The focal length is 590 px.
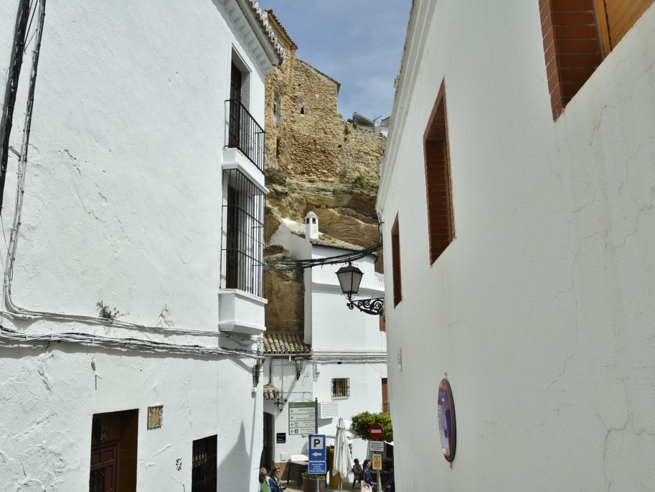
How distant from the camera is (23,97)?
429cm

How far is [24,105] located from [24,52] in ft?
1.33

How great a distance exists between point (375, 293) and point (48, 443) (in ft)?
53.4

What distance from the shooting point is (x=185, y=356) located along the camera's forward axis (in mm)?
6548

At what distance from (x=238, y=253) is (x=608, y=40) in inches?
272

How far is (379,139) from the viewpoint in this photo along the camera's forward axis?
31338 millimetres

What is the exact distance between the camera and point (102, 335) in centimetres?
511

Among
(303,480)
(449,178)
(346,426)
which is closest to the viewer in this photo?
(449,178)

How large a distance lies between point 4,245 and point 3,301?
39cm

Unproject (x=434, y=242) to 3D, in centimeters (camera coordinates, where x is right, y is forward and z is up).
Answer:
(80, 438, 3)

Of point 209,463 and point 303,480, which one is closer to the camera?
point 209,463

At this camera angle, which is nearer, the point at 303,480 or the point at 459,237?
the point at 459,237

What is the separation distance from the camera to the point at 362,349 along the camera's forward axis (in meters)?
19.4

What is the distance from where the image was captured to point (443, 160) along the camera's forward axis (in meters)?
4.36

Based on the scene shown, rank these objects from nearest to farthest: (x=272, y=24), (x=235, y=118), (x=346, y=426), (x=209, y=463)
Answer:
(x=209, y=463)
(x=235, y=118)
(x=346, y=426)
(x=272, y=24)

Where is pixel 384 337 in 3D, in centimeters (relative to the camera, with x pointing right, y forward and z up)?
(195, 2016, -313)

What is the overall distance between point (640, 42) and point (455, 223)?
7.27ft

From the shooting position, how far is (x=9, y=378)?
4.07 m

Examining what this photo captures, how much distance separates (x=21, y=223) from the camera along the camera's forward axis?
4.25 m

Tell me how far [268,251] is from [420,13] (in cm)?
1704

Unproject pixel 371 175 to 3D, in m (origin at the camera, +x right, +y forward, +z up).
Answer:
(2.18, 29.14, 3.49)

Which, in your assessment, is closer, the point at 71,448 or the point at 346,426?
the point at 71,448

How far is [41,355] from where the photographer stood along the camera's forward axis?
441cm
